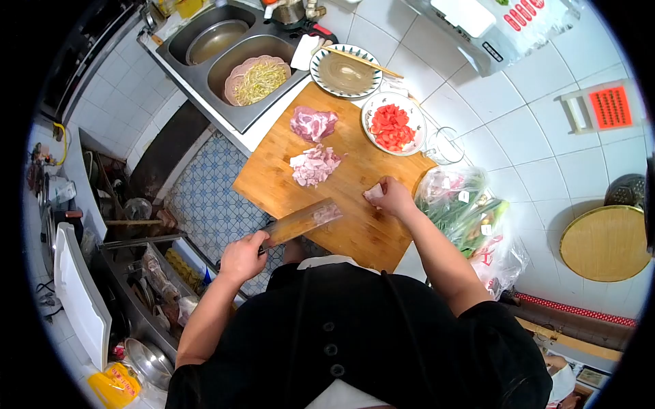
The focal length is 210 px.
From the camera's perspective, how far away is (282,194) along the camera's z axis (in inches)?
19.28

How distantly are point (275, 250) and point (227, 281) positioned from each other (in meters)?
0.945

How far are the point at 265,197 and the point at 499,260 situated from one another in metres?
0.710

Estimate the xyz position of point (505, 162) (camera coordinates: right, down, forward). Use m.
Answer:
(0.475, -0.122, 0.467)

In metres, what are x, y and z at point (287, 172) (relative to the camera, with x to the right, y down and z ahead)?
(-0.134, -0.079, 0.497)

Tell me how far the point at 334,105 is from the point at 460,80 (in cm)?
34.2

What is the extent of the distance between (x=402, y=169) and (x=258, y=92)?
0.534 m

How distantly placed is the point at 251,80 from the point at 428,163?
65.2 centimetres

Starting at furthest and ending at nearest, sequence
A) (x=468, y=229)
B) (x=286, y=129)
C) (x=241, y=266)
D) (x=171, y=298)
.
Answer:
(x=171, y=298) > (x=468, y=229) > (x=286, y=129) > (x=241, y=266)

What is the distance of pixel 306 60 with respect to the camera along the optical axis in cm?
52.3

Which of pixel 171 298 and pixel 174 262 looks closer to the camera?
pixel 171 298

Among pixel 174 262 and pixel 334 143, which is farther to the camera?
pixel 174 262

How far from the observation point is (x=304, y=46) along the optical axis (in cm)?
51.0

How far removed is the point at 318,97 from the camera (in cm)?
52.0

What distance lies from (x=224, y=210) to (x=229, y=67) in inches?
35.18

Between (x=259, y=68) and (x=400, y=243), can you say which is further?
(x=259, y=68)

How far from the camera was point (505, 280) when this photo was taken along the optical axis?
52.2cm

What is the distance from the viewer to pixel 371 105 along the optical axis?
0.515 meters

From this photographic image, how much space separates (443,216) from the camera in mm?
510

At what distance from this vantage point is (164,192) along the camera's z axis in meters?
1.064

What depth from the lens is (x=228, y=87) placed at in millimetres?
584

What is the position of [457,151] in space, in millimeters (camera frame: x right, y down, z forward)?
(378, -175, 602)

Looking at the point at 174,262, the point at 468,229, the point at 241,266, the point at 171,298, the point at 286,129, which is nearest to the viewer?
the point at 241,266
